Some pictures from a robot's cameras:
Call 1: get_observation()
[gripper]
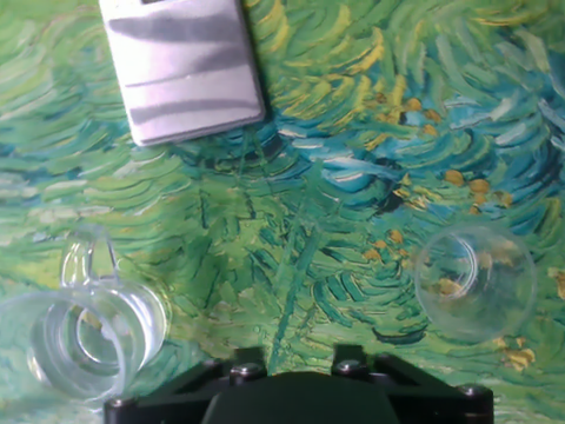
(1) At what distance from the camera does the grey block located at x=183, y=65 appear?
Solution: The depth is 41.8 centimeters.
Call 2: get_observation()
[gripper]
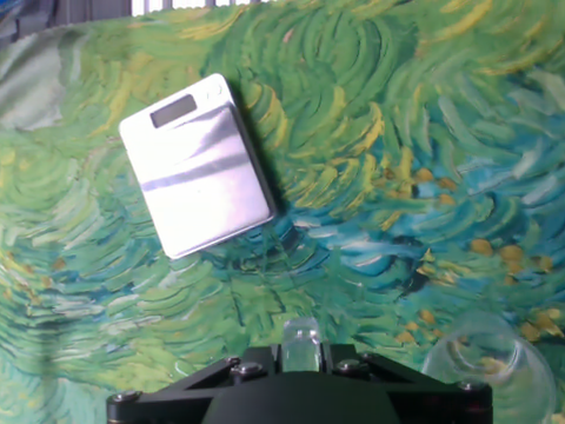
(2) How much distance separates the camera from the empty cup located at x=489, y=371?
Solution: Roughly 39.0 centimeters from the viewpoint.
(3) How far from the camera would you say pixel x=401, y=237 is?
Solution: It's about 40.5 centimeters away.
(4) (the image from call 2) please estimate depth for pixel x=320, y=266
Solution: 42.7 centimeters, roughly.
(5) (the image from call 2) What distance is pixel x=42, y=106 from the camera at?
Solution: Roughly 50.1 centimeters from the viewpoint.
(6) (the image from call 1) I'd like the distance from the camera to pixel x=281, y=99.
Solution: Looks like 42.9 centimeters.
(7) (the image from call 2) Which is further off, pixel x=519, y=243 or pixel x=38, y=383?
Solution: I think pixel x=38, y=383.
